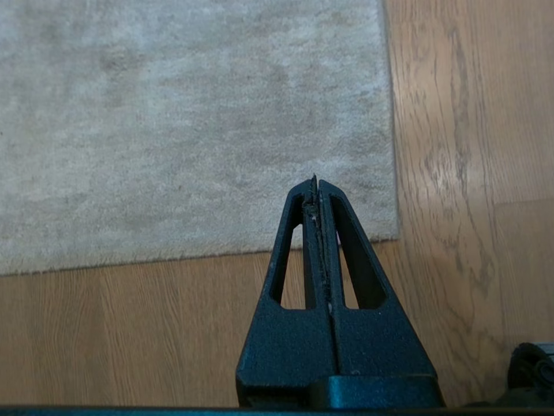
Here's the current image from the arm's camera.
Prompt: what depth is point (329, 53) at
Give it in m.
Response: 0.591m

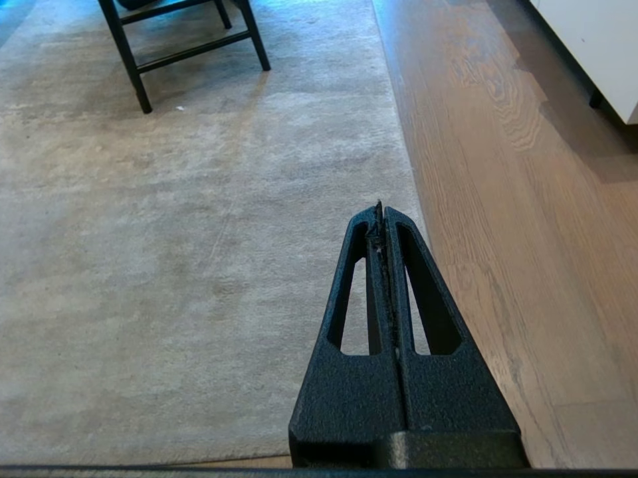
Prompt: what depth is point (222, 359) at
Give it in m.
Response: 0.816m

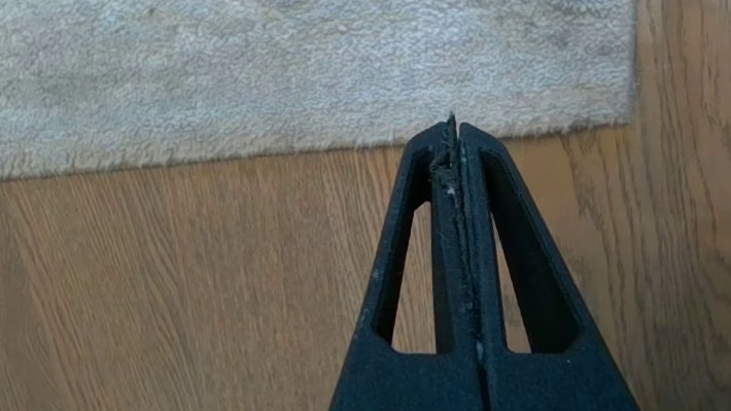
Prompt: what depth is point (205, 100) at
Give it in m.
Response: 0.497m

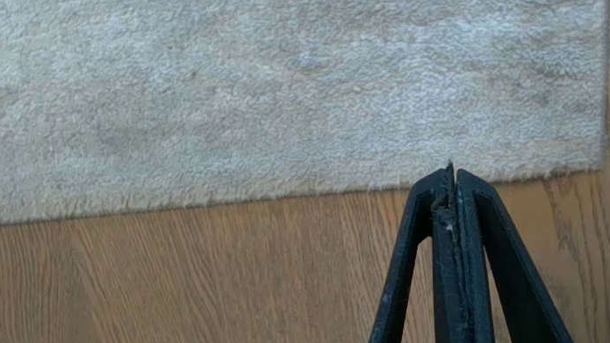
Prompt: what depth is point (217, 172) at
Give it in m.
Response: 0.523m

